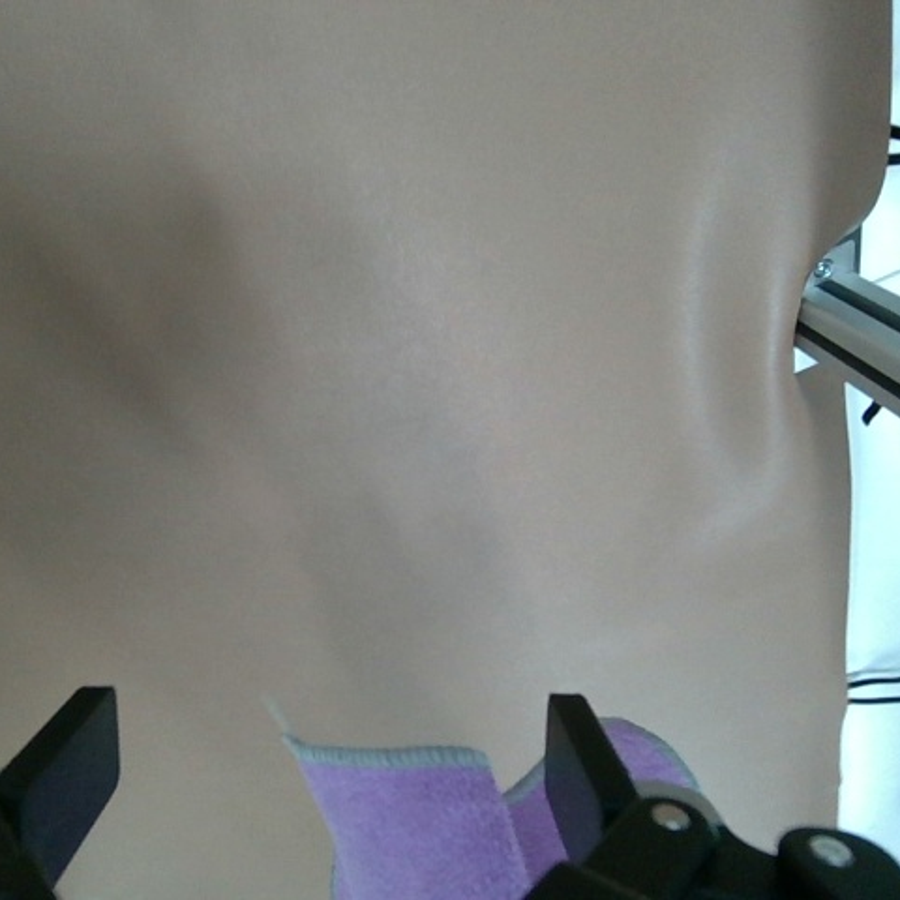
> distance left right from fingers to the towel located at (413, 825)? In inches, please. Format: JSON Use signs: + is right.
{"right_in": 0.8}
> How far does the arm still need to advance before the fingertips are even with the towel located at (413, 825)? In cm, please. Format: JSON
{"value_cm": 2.3}
